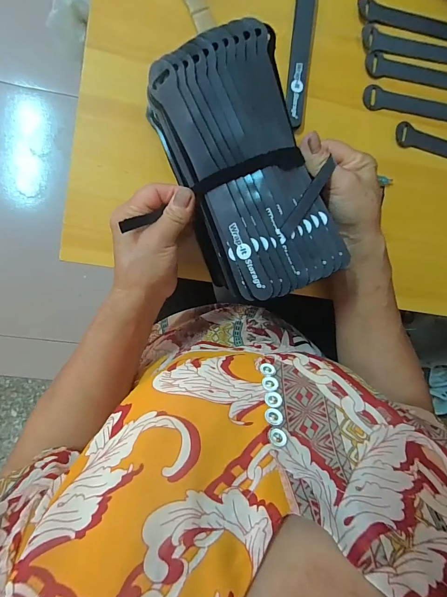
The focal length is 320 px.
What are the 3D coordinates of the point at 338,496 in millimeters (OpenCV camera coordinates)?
(62, 107, 175)

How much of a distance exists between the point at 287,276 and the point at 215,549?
181 mm

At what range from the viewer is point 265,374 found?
0.784ft

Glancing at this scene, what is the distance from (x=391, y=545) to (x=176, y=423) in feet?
0.42

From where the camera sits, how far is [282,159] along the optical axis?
0.848ft

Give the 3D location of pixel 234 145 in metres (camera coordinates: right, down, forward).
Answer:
(0.009, -0.119, 0.253)

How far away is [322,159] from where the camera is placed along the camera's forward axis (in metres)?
0.28

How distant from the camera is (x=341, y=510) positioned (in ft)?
0.56

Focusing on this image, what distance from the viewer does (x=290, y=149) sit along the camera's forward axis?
10.39 inches

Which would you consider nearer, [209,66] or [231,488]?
[231,488]

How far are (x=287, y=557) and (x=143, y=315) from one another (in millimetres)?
202

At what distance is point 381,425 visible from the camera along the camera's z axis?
217 mm

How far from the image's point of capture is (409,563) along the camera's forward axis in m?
0.15

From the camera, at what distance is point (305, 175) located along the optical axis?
267mm

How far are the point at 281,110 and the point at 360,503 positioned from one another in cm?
27.2

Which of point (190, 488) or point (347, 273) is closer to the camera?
point (190, 488)

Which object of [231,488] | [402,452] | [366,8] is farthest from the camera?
[366,8]

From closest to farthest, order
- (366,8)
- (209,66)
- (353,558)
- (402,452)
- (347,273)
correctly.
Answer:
(353,558) → (402,452) → (209,66) → (347,273) → (366,8)

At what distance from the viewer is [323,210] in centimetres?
26.4

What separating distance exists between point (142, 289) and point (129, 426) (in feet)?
0.36

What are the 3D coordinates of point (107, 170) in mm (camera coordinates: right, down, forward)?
(-123, -136, 345)

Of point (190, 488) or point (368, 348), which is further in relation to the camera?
point (368, 348)

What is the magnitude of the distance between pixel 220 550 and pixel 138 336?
18.5 cm
